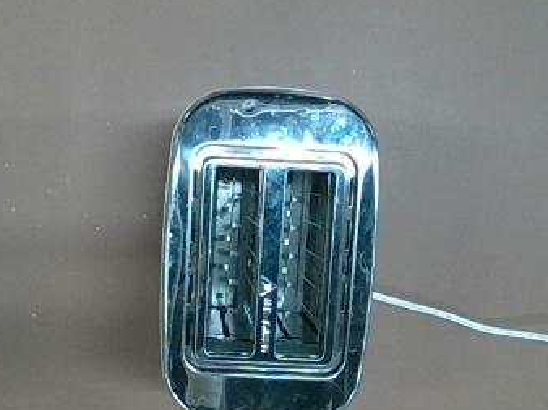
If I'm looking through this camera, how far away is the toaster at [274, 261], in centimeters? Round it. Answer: 46
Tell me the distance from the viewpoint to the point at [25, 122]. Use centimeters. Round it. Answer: 60
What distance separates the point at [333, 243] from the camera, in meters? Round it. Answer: 0.47
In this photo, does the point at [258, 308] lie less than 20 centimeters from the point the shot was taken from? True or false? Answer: false
